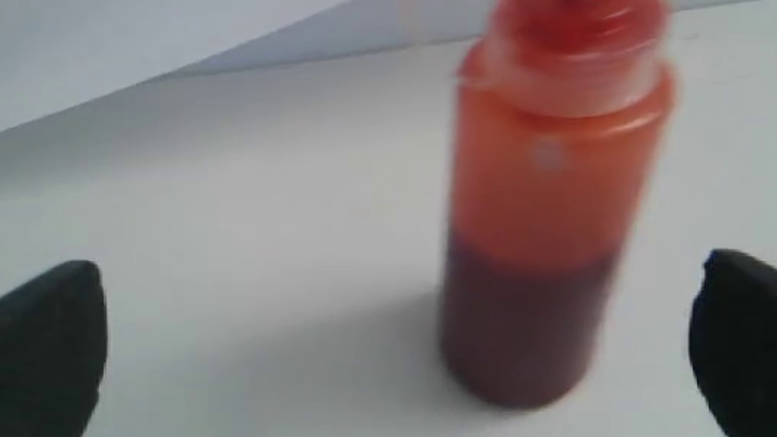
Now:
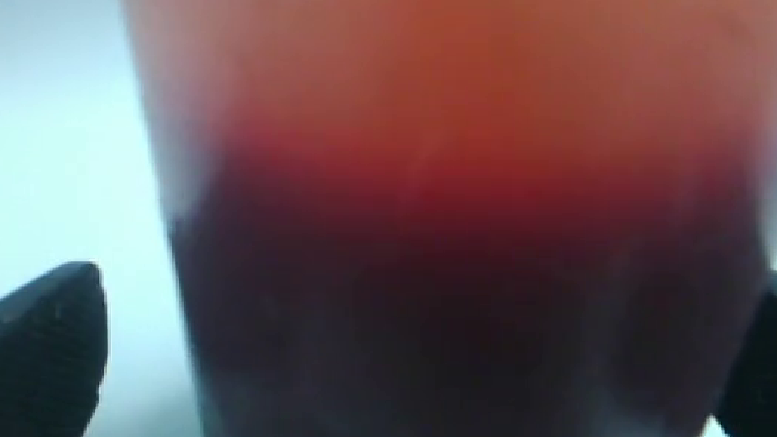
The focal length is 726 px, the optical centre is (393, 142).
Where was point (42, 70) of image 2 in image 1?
[331, 117]
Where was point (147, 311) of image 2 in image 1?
[395, 254]
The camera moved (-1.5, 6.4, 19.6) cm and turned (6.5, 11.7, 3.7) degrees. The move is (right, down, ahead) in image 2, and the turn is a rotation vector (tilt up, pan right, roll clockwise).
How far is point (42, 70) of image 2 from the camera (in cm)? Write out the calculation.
Match in image 1: (331, 117)
Lens distortion: small
Without the rotation = (331, 117) rotated by (-6.5, -11.7, -3.7) degrees = (178, 210)
Shift in y = 210 − 70 = 140 px
Pixels from centre = 210 − 142 = 68 px
Depth = (focal length × move down − pixels from centre × move ahead) ÷ shift = (726 × 6.4 − 68 × 19.6) ÷ 140 = (4646.4 − 1332.8) ÷ 140 = 3313.6 ÷ 140 = 23.7 cm
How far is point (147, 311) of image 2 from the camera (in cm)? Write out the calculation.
Match in image 1: (395, 254)
Lens distortion: small
Without the rotation = (395, 254) rotated by (-6.5, -11.7, -3.7) degrees = (253, 348)
Shift in x = 253 − 147 = 106 px
Pixels from centre = 253 − 393 = -140 px
Depth = (focal length × move right − pixels from centre × move ahead) ÷ shift = (726 × (-1.5) − (-140) × 19.6) ÷ 106 = (-1089 − (-2744)) ÷ 106 = 1655 ÷ 106 = 15.6 cm
